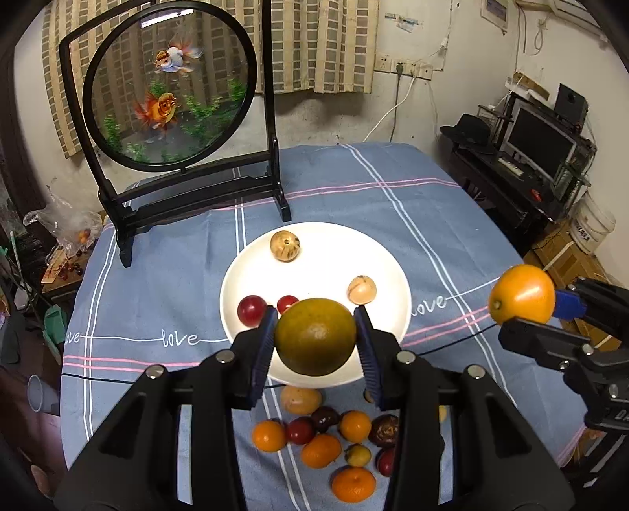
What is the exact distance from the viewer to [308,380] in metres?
0.238

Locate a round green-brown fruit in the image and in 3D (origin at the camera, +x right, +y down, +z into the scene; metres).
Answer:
[314, 336], at (0.000, 0.036, 0.096)

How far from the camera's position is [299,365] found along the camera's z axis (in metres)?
0.098

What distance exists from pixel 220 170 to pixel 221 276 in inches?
7.59

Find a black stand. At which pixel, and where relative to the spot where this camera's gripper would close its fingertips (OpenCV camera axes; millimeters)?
(169,90), offset (-223, -279, 131)

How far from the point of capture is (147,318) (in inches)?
11.66

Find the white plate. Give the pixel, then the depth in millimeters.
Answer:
[389, 271], 343 millimeters

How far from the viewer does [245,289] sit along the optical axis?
13.02 inches

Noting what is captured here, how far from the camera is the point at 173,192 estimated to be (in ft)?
1.638

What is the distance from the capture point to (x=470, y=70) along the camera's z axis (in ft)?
2.769

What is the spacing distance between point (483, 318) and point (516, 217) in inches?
30.36

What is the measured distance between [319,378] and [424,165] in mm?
575

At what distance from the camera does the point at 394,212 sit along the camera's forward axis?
44.7cm

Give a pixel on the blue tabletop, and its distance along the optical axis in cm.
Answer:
(165, 275), 35.1 cm

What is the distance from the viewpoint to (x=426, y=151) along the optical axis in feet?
4.082

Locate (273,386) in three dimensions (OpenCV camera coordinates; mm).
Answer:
(-49, 167, 256)

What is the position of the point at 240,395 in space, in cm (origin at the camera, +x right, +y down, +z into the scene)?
(-2.3, 4.6, 6.3)

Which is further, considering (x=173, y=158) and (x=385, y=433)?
(x=173, y=158)

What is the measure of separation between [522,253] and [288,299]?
3.472 ft

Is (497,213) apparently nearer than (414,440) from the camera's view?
No

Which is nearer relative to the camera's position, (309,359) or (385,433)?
(309,359)
